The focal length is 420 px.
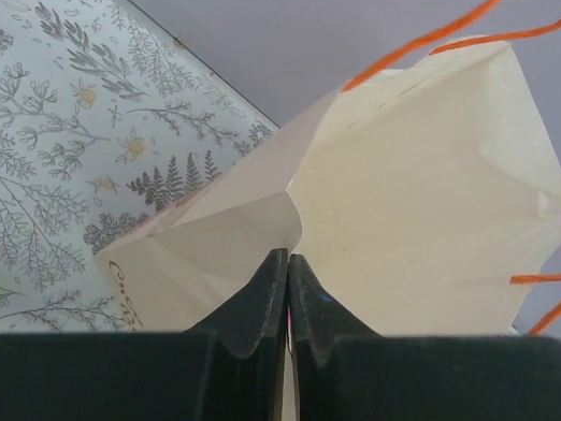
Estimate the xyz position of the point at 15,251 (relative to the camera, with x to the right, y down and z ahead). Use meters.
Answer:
(-0.202, 0.032, 0.323)

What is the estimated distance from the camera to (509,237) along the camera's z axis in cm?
26.8

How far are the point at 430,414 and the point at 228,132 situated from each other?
1.401 ft

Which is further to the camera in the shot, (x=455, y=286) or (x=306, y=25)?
(x=306, y=25)

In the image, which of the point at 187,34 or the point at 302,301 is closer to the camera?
the point at 302,301

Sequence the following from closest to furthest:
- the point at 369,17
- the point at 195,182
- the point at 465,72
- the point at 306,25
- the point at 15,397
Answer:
1. the point at 15,397
2. the point at 465,72
3. the point at 369,17
4. the point at 306,25
5. the point at 195,182

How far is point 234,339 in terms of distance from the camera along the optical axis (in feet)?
0.244

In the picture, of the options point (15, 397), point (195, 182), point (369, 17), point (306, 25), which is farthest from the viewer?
point (195, 182)

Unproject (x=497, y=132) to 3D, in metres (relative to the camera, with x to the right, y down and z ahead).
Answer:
(0.133, -0.048, 0.254)

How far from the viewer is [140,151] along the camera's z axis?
0.387m

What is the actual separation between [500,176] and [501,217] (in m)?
0.028

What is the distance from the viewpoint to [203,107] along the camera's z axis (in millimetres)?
429

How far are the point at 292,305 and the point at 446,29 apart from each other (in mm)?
292

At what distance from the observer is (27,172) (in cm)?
33.6

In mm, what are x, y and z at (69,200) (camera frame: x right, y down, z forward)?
(-173, -8, 349)

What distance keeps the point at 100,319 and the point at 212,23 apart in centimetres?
28.9

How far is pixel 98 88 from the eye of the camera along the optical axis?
1.234 feet

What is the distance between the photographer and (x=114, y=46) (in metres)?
0.390

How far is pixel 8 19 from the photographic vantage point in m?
0.346

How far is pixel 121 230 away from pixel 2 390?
35.7cm

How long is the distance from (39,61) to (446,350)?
40.9 centimetres

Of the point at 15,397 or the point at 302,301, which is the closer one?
the point at 15,397

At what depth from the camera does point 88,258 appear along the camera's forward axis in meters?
0.350
